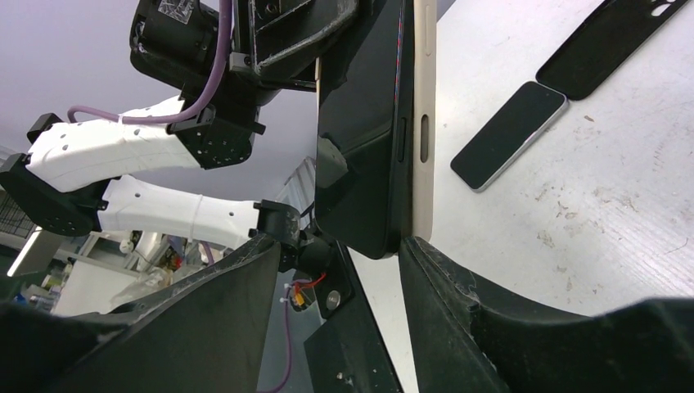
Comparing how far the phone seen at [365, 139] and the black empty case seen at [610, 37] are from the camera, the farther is the black empty case.
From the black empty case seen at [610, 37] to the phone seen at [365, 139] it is 40.7 cm.
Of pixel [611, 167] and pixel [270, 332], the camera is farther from pixel [270, 332].
